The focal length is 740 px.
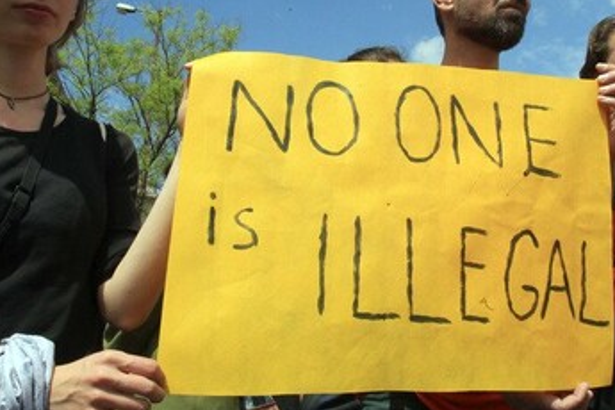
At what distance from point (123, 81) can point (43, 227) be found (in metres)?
20.7

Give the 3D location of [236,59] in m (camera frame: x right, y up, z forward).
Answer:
(-0.13, 0.27, 1.38)

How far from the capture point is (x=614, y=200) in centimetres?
199

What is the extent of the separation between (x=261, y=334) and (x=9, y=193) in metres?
0.48

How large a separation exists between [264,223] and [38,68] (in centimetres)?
56

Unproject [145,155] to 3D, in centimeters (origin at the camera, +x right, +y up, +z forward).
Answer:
(-494, 150, 2258)

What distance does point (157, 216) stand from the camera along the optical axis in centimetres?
132

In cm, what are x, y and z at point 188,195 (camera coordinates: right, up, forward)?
(-20, 2, 127)

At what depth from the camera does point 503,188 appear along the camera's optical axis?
1.50 m

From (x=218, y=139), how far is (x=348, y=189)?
0.85 ft

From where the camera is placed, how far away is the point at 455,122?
1505 mm

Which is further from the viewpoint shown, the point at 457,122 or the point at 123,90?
the point at 123,90

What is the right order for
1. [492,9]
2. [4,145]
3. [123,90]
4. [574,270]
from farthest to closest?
[123,90], [492,9], [574,270], [4,145]

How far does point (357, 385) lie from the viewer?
1.32 meters

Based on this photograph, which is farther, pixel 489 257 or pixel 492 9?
pixel 492 9

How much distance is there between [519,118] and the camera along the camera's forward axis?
1.55 meters

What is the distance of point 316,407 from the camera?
303cm

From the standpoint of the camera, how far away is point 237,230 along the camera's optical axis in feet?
4.22

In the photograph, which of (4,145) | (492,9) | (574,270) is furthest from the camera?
(492,9)

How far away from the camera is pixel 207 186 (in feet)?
4.22

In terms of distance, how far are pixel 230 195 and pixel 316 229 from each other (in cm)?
17

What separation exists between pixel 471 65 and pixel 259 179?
3.16 ft

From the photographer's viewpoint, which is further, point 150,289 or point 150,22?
point 150,22
